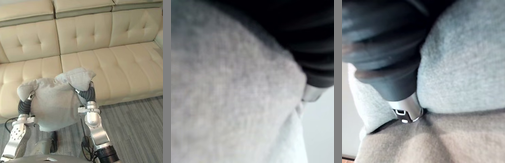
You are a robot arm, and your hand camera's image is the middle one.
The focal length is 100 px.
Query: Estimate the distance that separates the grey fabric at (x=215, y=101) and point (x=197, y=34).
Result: It comes to 5.0 cm.
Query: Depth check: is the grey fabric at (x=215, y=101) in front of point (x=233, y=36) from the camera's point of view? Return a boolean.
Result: false
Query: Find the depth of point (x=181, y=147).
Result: Somewhere near 5.7 cm.
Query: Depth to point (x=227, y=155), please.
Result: It's about 9.0 cm away.
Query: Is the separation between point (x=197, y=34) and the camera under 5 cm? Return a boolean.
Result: false
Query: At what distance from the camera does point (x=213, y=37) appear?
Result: Looks like 5.2 cm.
